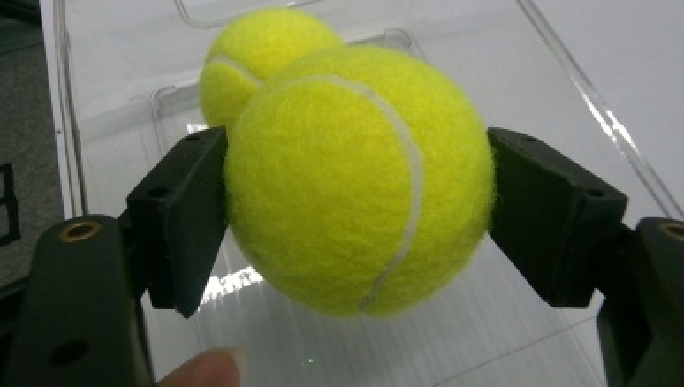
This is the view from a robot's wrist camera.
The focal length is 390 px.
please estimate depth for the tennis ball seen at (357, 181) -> Around 8.1 cm.
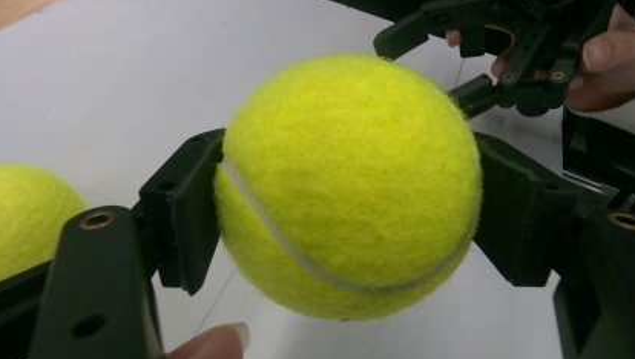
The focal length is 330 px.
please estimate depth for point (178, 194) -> Around 7.4 cm.
